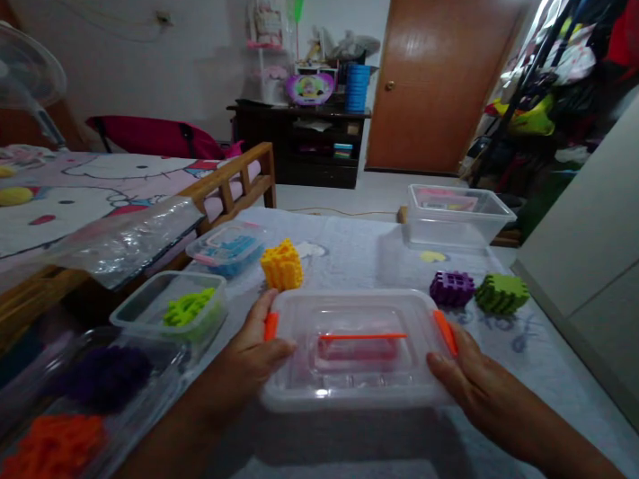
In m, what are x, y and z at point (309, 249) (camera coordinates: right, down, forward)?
(-0.019, 0.025, 0.588)

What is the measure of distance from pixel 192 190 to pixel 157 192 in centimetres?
40.7

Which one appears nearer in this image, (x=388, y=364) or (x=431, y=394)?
(x=431, y=394)

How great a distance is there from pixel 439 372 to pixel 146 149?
1.50 metres

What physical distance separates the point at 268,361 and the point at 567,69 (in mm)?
1928

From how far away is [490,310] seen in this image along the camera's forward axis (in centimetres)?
45.0

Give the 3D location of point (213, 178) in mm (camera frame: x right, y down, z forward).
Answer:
(-272, -213, 727)

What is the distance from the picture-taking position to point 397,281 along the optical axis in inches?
20.05

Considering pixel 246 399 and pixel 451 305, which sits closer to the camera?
pixel 246 399

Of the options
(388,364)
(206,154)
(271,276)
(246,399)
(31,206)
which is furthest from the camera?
(206,154)

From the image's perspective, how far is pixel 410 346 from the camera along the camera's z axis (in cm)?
30.1

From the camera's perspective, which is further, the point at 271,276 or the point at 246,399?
the point at 271,276

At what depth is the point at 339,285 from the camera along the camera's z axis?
505 millimetres

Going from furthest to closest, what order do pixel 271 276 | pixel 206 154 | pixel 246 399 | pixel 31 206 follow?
pixel 206 154 > pixel 31 206 > pixel 271 276 > pixel 246 399

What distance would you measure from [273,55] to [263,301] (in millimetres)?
2155

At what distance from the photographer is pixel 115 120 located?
3.889ft

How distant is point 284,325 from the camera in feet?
1.06

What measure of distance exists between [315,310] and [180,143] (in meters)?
1.26

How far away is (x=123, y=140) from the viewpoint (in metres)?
1.25

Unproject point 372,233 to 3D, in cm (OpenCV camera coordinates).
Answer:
(12.9, -2.2, 65.5)

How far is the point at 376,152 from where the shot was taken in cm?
254.8

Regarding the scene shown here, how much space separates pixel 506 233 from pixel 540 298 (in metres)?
0.62

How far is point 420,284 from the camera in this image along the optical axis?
0.50 metres
